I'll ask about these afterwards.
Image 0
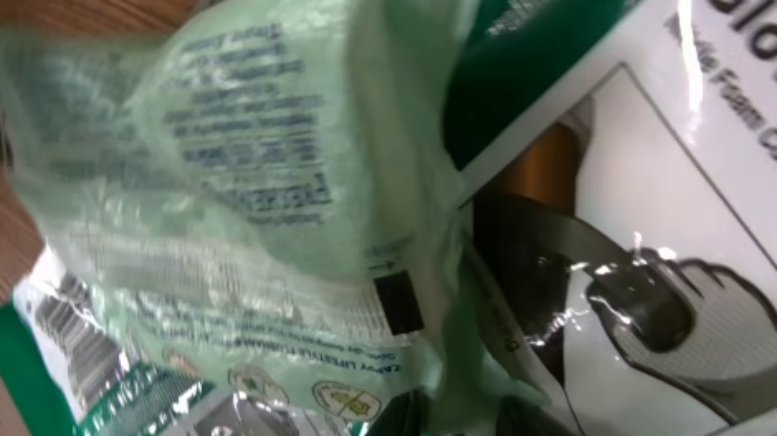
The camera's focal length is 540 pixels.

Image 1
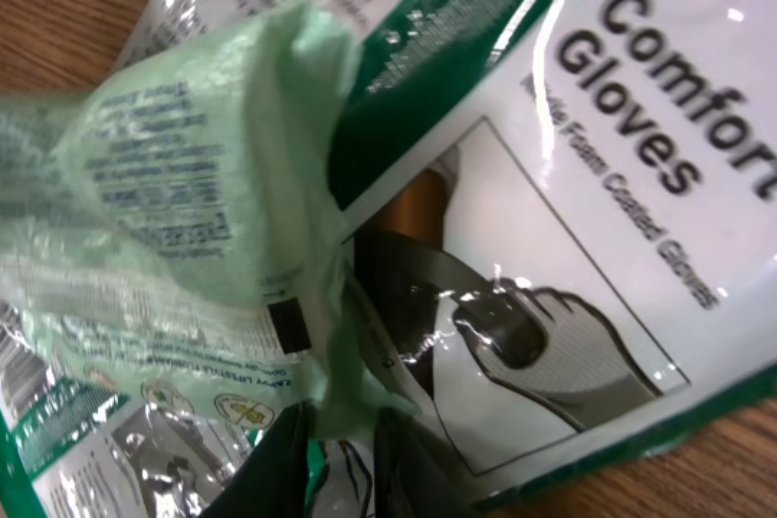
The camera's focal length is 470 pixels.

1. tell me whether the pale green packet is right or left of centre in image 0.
left
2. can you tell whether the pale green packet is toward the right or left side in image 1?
left
